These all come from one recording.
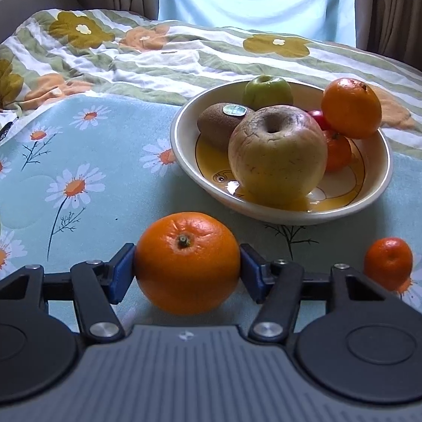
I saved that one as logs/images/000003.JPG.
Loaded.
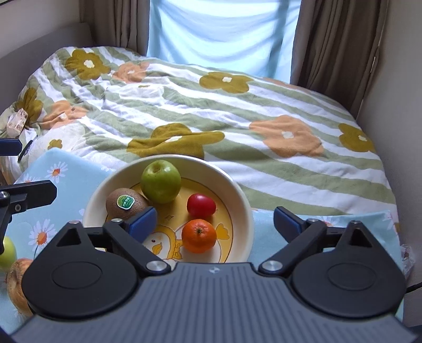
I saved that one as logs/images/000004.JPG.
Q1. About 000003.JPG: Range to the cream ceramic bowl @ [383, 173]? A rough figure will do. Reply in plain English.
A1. Its depth is about 0.18 metres.

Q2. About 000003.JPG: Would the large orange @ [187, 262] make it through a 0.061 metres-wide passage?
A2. yes

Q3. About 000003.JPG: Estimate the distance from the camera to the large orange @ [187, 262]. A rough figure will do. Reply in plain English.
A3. About 0.11 metres from the camera.

